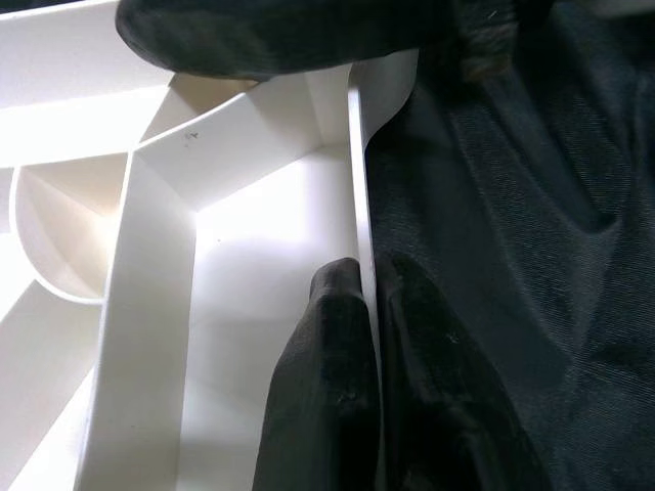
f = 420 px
[request] By how much does the camera's distance to the surface at 522,259 exceed its distance to the surface at 352,322? No need to be exact.
[reply] Approximately 6 centimetres.
[request] Compare the surface at 67,293 with the surface at 356,18: which one is closer to the camera?
[reply] The surface at 356,18.
[request] How far is the surface at 352,322 to the surface at 356,18? No need to be exact.
[reply] Approximately 6 centimetres.
[request] Please determine how far apart the surface at 10,348 and the surface at 67,293 are. No need to be exact.
[reply] Approximately 3 centimetres.
[request] Let me know the depth of the surface at 10,348. No need to be exact.
[reply] Approximately 12 centimetres.
[request] How far is the surface at 567,446 from where the picture was taken? No need to be exact.
[reply] Approximately 11 centimetres.
[request] Give me the range from the camera to the surface at 530,235. No need to be exact.
[reply] Approximately 13 centimetres.
